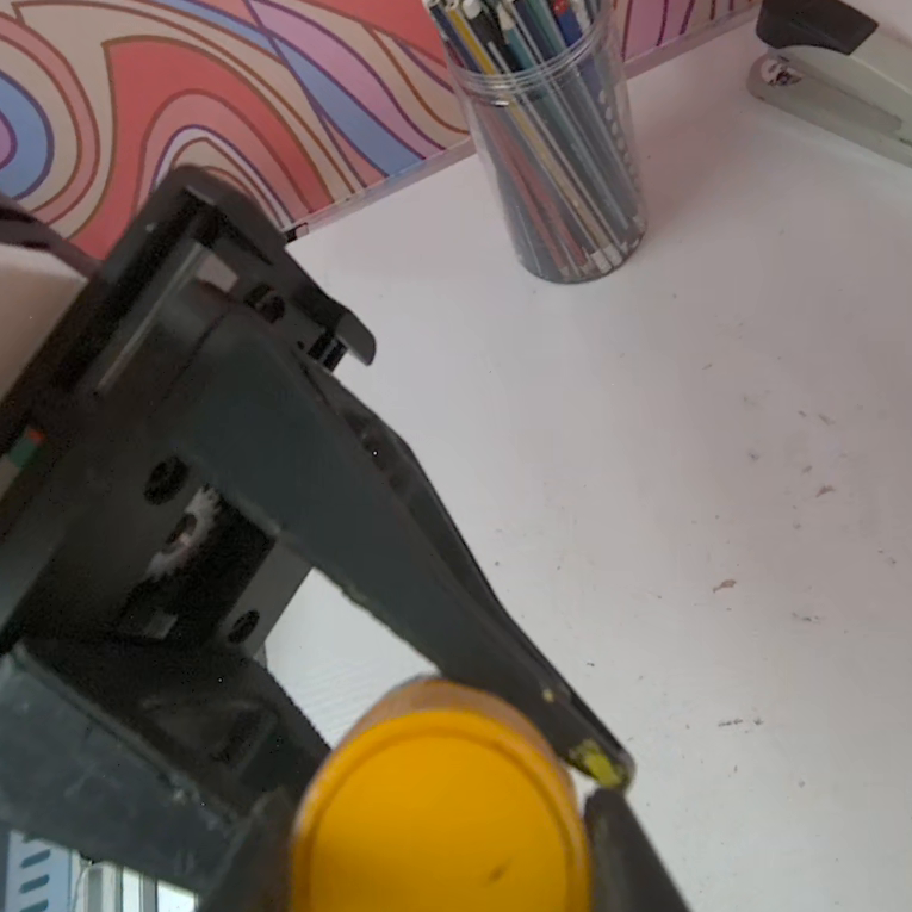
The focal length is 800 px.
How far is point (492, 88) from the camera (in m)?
0.384
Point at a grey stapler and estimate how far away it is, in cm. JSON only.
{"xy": [856, 80], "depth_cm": 44.2}
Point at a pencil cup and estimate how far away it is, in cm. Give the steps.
Pixel: (553, 110)
Opposite edges: (495, 178), (630, 134)
Span in pixels = sqrt((630 - 495)**2 + (178 - 134)**2) = 142 px
True span ~ 7.6 cm
Distance = focal length * true span / span in pixels = 800 * 7.6 / 142 = 42.8 cm
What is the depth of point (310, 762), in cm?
14.3
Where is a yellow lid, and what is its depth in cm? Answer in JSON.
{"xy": [442, 855], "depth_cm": 8.5}
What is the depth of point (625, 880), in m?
0.078
